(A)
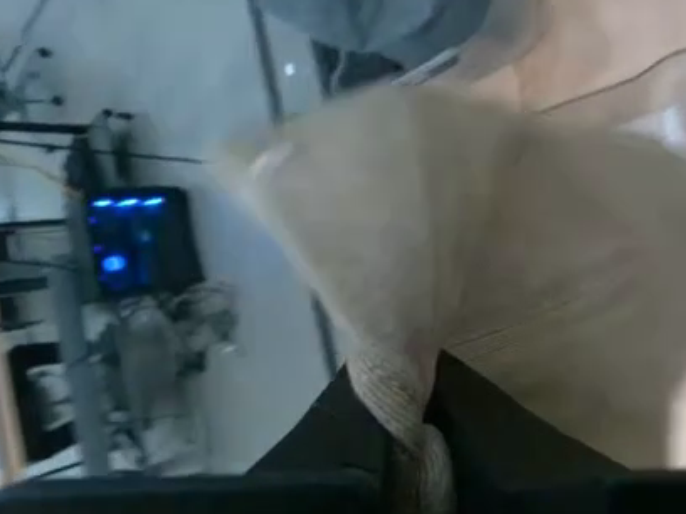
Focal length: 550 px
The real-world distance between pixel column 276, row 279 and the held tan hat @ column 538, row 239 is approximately 6.6 feet.
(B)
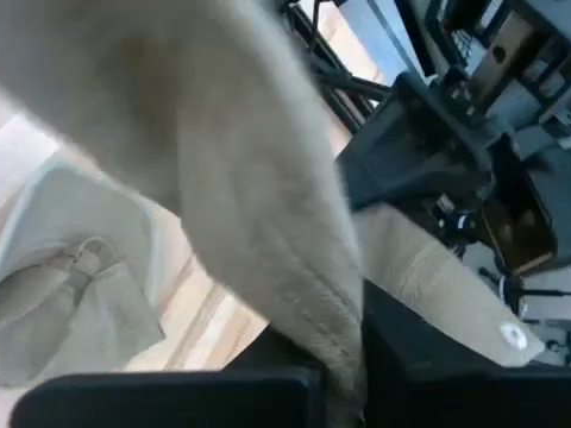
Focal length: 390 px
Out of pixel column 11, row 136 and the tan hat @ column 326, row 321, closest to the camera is the tan hat @ column 326, row 321.
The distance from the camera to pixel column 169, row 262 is 1.5 feet.
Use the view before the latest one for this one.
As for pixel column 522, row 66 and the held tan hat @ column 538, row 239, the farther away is pixel column 522, row 66.
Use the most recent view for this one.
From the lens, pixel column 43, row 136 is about 1.3 feet away.
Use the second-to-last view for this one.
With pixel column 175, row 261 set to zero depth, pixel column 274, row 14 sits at -6.5 feet.
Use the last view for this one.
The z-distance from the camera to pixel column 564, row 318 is 9.6 feet.
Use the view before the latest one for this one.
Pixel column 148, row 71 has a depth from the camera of 8.8 feet.
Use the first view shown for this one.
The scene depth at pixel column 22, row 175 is 9.6 feet.
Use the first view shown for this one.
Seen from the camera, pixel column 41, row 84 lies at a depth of 12.2 feet.
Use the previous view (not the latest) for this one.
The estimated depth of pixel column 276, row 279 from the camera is 6.9 feet.
